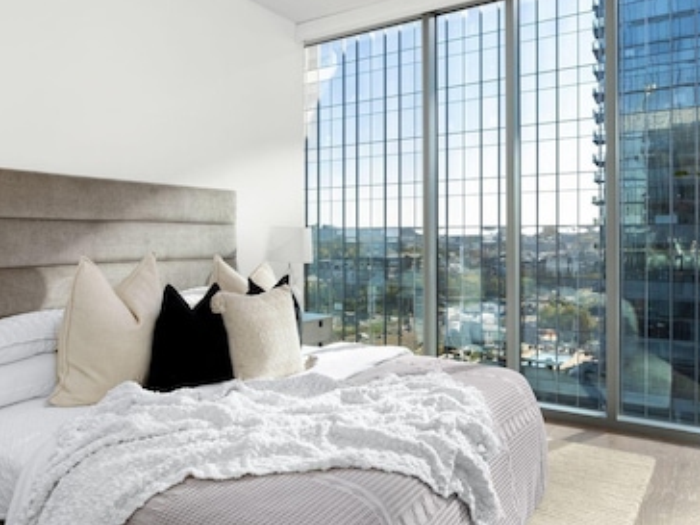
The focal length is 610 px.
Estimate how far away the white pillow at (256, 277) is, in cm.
326.8
